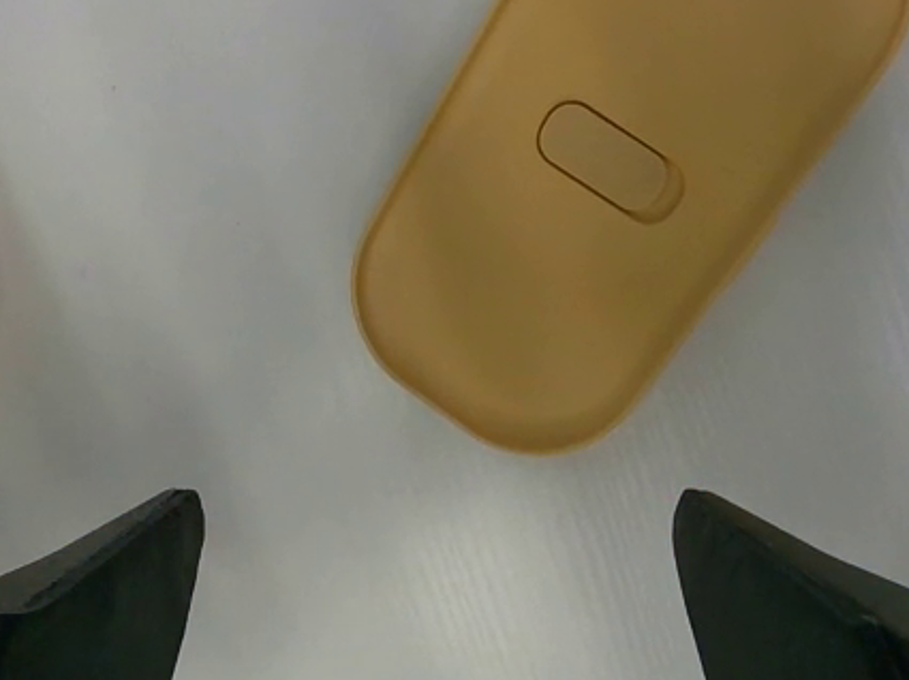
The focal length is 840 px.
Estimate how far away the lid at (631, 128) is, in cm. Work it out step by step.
Actual size ≈ 10.1 cm
Edges: (481, 35), (771, 216)
Size in pixels = √((771 − 481)² + (216 − 35)²) = 342 px
Depth = focal length × actual size / size in pixels = 840 × 10.1 / 342 = 24.8 cm
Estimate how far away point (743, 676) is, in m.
0.118
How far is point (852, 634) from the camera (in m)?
0.086
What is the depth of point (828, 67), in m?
0.225
